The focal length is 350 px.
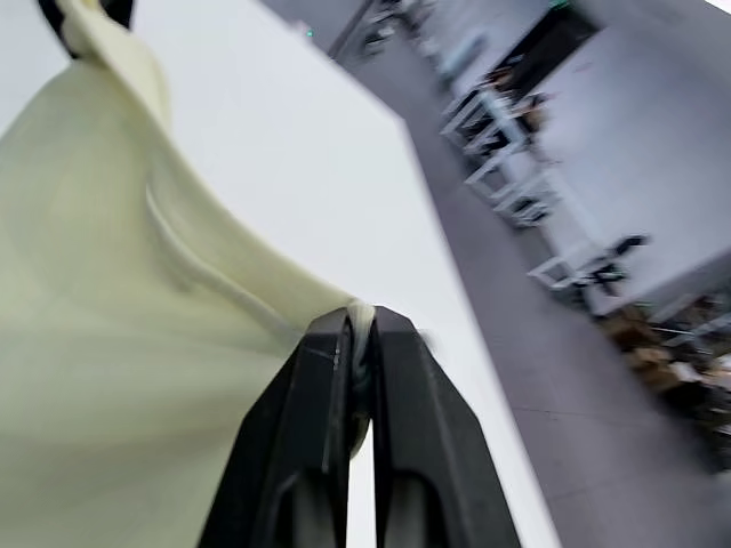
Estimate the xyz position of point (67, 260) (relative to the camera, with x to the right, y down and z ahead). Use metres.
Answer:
(-0.124, -0.014, 0.144)

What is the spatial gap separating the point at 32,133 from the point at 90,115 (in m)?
0.025

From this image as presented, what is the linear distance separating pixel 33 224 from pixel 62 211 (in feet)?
0.038

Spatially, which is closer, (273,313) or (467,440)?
(467,440)

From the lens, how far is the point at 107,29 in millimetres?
157

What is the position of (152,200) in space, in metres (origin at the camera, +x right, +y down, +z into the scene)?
(-0.090, -0.039, 0.146)

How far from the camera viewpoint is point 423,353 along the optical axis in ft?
0.238

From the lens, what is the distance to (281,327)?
0.361 feet

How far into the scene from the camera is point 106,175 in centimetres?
15.0

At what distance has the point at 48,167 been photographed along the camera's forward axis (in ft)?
0.476

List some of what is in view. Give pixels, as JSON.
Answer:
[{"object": "cloth", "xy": [137, 343]}]

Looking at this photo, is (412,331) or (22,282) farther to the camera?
(22,282)

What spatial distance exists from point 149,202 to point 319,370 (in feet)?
0.413

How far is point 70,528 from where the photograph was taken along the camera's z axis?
141 mm

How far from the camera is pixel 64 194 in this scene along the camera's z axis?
145 millimetres

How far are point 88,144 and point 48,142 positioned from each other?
0.016 meters

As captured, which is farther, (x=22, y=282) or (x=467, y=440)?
(x=22, y=282)

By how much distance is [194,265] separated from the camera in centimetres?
13.1
